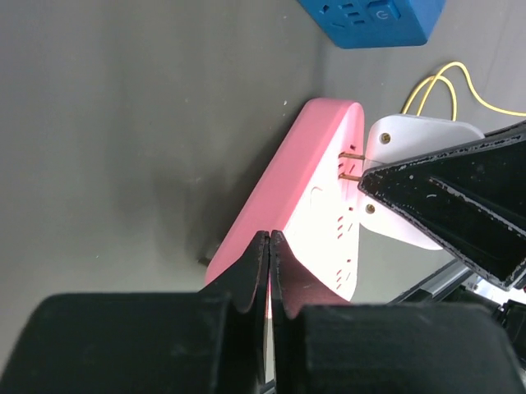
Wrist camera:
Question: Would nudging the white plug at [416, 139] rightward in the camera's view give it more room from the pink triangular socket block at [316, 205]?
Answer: yes

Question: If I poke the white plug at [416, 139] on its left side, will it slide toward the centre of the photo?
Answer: no

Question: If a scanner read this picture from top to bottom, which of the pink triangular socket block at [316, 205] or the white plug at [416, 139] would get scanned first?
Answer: the white plug

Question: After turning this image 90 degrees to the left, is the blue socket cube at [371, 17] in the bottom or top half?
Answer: top

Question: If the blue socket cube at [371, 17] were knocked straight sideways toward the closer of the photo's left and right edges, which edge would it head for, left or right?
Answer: right

